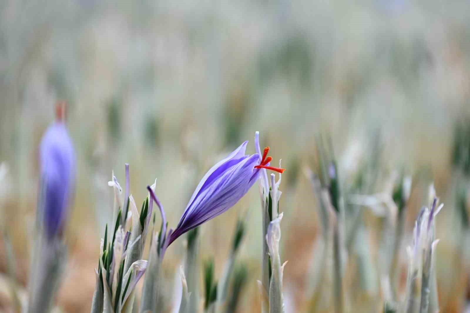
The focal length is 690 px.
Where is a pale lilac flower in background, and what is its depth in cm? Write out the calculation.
Location: (56, 176)
Edges: (51, 236), (58, 116)
Apparent size = √((58 − 51)² + (236 − 116)²) = 120 px
Actual size ≈ 4.6 cm
Depth = focal length × actual size ÷ apparent size = 690 × 4.6 ÷ 120 = 26.4 cm
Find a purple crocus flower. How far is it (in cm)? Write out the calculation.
Location: (220, 189)
Edges: (164, 244), (268, 148)
Apparent size = √((268 − 164)² + (244 − 148)²) = 142 px
Actual size ≈ 4.4 cm
Depth = focal length × actual size ÷ apparent size = 690 × 4.4 ÷ 142 = 21.4 cm
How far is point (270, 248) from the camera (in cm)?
21.4
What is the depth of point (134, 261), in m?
0.22
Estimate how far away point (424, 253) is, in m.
0.24
